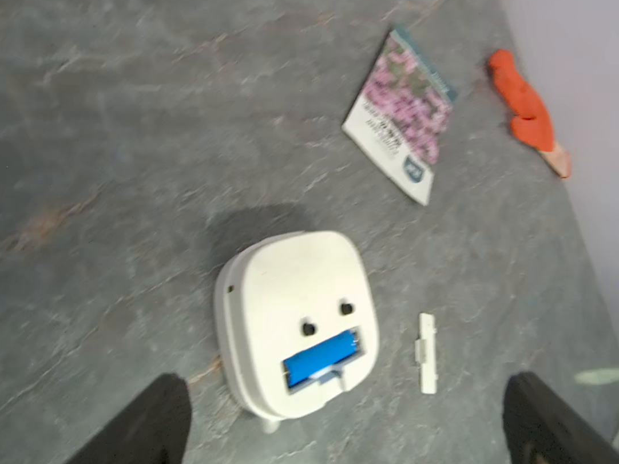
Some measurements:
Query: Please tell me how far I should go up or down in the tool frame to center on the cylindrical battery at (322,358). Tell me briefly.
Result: It's 9.9 cm down in the gripper's frame.
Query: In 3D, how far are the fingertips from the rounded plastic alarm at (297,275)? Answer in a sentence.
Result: The distance separating the rounded plastic alarm at (297,275) from the fingertips is 12.8 cm.
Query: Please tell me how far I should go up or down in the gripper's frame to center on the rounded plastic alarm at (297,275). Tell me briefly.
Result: It's 5.9 cm down.
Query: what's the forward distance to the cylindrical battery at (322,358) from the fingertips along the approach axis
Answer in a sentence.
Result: To be level with the cylindrical battery at (322,358), the gripper must still advance 9.0 cm.
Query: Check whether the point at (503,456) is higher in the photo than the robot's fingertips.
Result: Nope.
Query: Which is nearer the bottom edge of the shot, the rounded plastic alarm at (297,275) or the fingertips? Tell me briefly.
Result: The fingertips are nearer the bottom of the shot than the rounded plastic alarm at (297,275).
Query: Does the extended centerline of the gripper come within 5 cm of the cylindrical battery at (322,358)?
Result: nope
